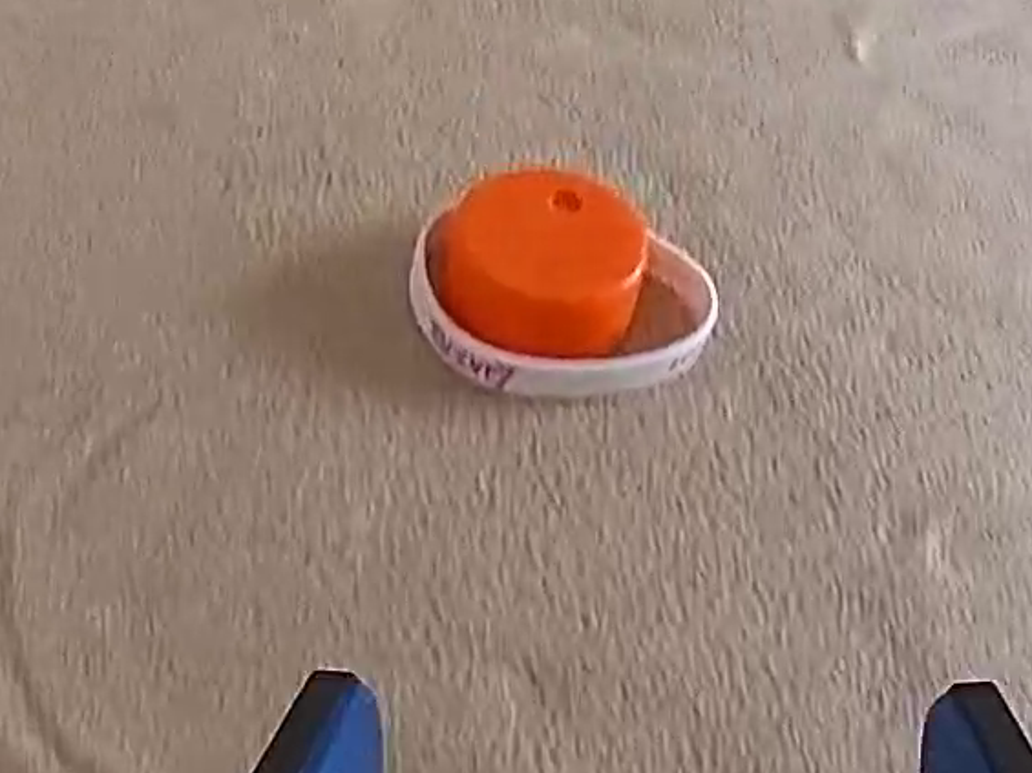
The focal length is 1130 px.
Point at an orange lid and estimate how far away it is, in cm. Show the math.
Position in the image: (543, 253)
Edge pixels: (431, 244), (644, 279)
Span in pixels = √((644 - 431)² + (279 - 244)²) = 216 px
Actual span ≈ 4.8 cm
Depth = focal length × actual span / span in pixels = 1130 × 4.8 / 216 = 25.1 cm
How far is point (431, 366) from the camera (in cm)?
25.0
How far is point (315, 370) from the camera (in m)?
0.24
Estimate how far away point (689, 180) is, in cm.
30.7
